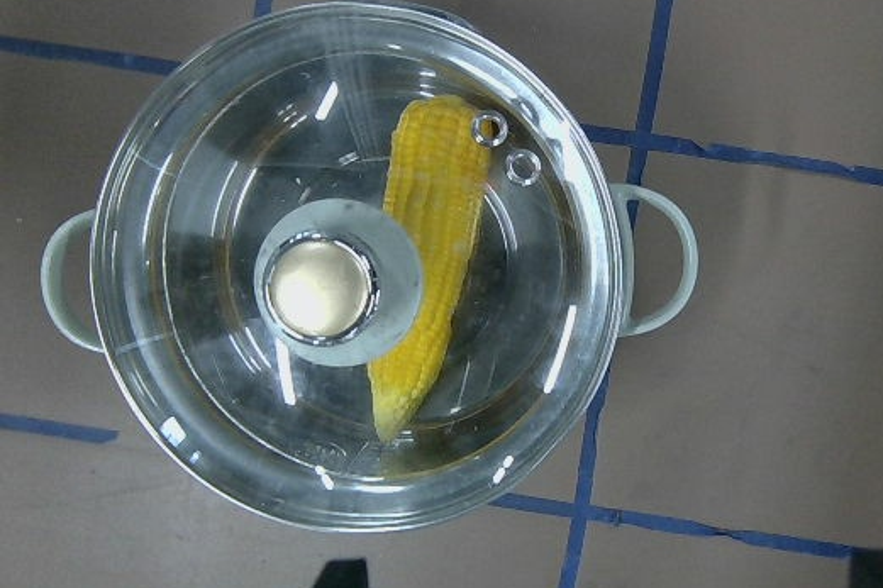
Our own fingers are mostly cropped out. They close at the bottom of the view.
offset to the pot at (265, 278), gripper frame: left 12.1 cm, up 4.4 cm, forward 14.9 cm
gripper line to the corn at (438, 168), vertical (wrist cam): up 9.0 cm
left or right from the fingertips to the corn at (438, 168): left
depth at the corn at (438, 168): 39.1 cm
